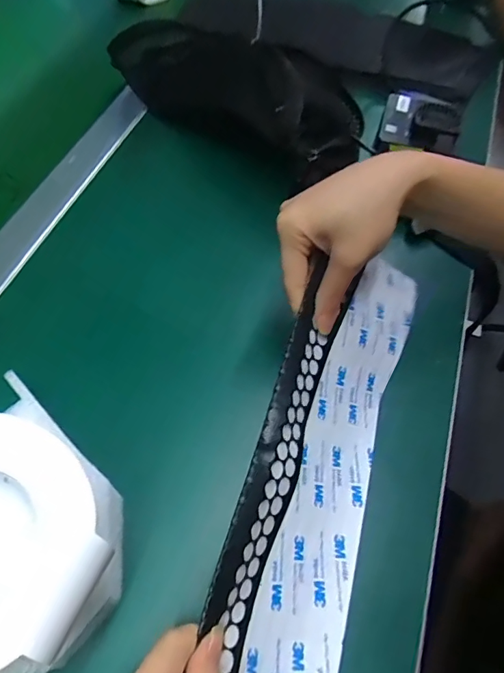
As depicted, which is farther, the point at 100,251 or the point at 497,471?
the point at 497,471

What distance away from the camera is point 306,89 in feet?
1.344

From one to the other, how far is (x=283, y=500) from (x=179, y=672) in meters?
0.093

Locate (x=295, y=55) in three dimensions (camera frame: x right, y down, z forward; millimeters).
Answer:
(37, -237, 405)

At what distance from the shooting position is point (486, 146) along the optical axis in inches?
27.23

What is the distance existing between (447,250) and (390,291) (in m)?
0.093

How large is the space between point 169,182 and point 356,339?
1.104ft

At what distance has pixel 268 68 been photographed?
41.2cm

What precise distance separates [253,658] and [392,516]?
0.265 m

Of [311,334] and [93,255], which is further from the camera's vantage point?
[93,255]

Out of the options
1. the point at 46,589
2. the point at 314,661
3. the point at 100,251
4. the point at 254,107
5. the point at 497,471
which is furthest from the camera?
the point at 497,471

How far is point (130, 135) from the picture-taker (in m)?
0.517

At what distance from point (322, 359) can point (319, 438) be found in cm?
4.9

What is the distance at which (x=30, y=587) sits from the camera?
0.171m

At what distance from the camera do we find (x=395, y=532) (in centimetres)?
46.0

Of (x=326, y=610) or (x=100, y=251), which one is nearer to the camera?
(x=326, y=610)

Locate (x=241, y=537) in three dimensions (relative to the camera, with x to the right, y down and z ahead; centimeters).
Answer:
(-0.5, 9.9, 23.7)

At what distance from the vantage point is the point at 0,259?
619 millimetres

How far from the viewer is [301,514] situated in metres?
0.273

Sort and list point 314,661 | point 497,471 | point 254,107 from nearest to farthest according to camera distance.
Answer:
point 314,661 < point 254,107 < point 497,471

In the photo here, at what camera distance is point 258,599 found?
0.807 ft

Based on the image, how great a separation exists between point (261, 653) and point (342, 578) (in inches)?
2.33

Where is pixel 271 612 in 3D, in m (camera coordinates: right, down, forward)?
(0.010, 0.143, 0.248)
